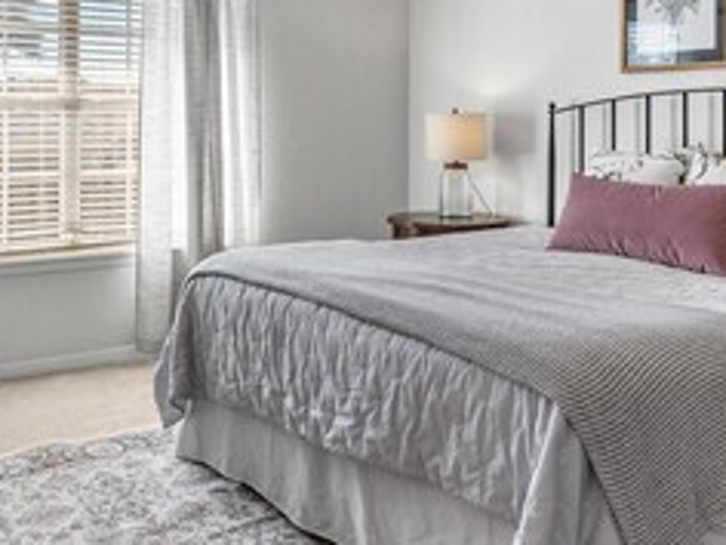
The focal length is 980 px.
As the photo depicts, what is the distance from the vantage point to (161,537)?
296 centimetres

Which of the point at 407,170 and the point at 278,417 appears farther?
the point at 407,170

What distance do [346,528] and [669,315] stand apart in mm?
1076

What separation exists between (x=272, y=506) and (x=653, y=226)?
1595mm

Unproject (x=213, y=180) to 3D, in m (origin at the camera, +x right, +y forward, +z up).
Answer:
(-0.78, 5.00, 0.49)

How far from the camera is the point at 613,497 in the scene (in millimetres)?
2033

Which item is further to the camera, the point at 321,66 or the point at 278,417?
the point at 321,66

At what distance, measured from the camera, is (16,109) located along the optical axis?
4.48 meters

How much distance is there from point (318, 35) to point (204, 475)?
2.78 metres

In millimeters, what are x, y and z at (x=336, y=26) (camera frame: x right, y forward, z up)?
(-152, 5394, 1403)

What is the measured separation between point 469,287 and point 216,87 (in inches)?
103

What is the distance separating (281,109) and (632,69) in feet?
6.20

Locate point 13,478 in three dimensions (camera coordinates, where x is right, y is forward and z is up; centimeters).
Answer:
(-118, 337, -67)

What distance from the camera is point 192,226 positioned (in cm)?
497

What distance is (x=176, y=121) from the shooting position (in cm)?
485

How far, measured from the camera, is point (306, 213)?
5.46m

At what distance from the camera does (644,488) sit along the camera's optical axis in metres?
2.06

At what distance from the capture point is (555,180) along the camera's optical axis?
4857 millimetres

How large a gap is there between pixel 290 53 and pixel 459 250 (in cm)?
208

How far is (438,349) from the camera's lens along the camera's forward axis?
2.41 meters

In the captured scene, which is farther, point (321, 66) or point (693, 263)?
point (321, 66)
